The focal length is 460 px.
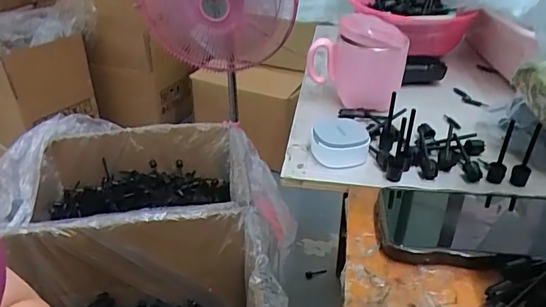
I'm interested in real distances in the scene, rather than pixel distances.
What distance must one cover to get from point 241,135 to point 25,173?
43.8 cm

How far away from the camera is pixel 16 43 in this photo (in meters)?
1.730

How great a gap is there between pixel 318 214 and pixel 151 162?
1.751ft

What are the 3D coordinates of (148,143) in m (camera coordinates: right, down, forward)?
(-0.290, -0.023, 1.076)

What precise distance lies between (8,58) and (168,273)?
4.297 feet

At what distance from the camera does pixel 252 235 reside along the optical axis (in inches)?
29.49

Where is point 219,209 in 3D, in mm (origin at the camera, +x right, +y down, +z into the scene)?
(-91, 96, 793)

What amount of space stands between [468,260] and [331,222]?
1041mm

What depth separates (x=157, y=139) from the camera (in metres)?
1.075

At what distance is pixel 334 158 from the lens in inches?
17.37

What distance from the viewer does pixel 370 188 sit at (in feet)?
1.385

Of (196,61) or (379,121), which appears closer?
(379,121)

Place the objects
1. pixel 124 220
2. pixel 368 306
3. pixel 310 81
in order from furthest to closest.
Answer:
pixel 124 220 > pixel 310 81 > pixel 368 306

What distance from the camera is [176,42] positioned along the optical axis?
3.461 feet

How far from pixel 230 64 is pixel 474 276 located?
0.801 metres

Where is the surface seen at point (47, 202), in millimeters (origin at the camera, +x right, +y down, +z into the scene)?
(-509, 110, 1045)

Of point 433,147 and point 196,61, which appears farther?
point 196,61

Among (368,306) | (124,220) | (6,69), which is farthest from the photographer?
(6,69)

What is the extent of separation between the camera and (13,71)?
1690 mm

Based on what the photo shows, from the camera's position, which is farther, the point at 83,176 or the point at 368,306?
the point at 83,176

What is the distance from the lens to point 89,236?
30.40 inches

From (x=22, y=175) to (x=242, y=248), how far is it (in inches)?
16.09

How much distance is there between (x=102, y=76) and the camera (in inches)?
67.09
